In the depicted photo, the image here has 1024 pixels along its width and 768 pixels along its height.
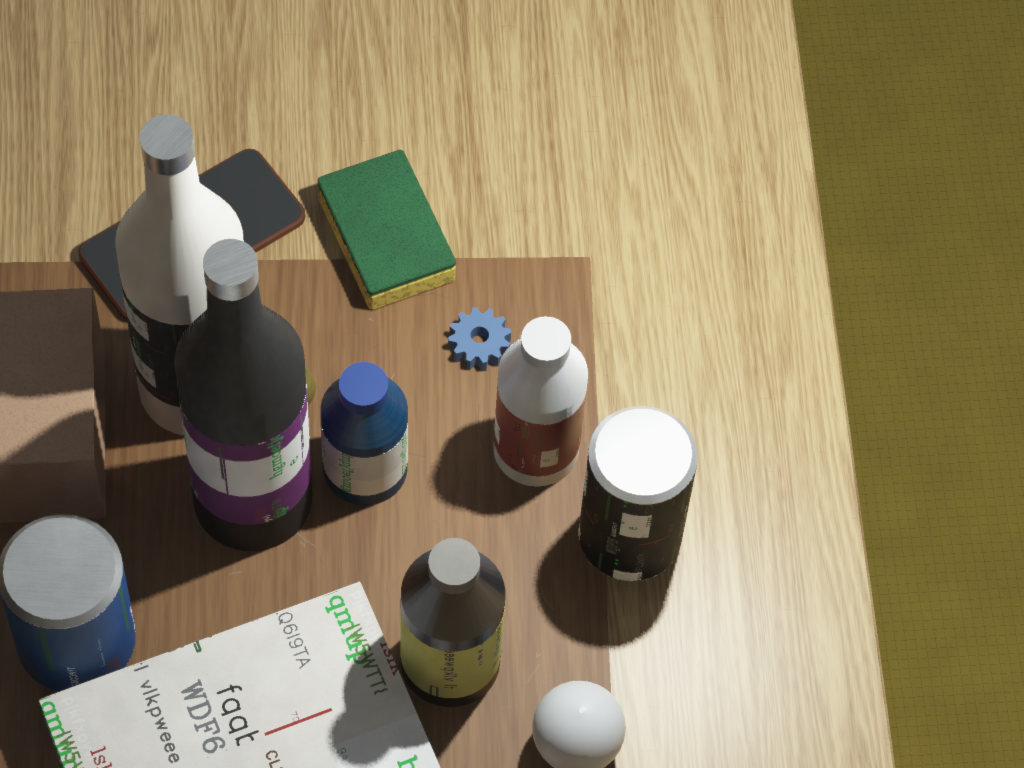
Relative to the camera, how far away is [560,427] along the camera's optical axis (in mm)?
1883

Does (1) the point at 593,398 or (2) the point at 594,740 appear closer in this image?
(2) the point at 594,740

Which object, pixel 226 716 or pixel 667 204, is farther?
pixel 667 204

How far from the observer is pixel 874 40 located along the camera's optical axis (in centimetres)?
303.3

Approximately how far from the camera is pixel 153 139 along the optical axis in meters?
1.71

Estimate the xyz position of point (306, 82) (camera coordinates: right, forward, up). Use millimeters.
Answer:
(-141, 2091, 207)

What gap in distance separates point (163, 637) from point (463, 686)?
0.638ft

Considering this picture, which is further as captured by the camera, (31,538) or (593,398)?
(593,398)

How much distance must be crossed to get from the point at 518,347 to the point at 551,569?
0.16 metres

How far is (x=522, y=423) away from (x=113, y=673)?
0.961ft

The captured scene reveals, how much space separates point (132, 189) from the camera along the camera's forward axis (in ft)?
6.71

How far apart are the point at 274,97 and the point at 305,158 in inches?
2.12

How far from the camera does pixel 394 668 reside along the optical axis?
1.85 metres

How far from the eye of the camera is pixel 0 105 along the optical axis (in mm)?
2074

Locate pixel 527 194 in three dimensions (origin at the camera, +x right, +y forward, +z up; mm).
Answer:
(10, 2055, 128)

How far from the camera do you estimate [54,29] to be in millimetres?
2104

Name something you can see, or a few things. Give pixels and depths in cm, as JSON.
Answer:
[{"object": "bottle", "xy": [364, 435], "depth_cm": 186.5}, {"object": "ball", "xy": [579, 726], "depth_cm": 181.7}]

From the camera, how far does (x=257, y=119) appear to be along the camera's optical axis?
6.809 feet
